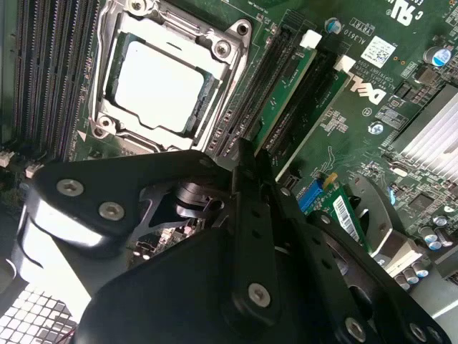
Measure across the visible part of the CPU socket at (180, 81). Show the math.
True span ≈ 7.7 cm
Edges: (97, 63), (231, 93)
Apparent span = √((231 − 97)² + (93 − 63)²) = 137 px
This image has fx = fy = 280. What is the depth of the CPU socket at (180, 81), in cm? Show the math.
Distance from the camera = focal length × true span ÷ apparent span = 280 × 7.7 ÷ 137 = 15.7 cm
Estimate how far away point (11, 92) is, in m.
0.17
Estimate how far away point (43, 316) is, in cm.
19.2
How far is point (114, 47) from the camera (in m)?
0.15
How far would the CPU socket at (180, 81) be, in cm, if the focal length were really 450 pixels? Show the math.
Distance from the camera = focal length × true span ÷ apparent span = 450 × 7.7 ÷ 137 = 25.3 cm
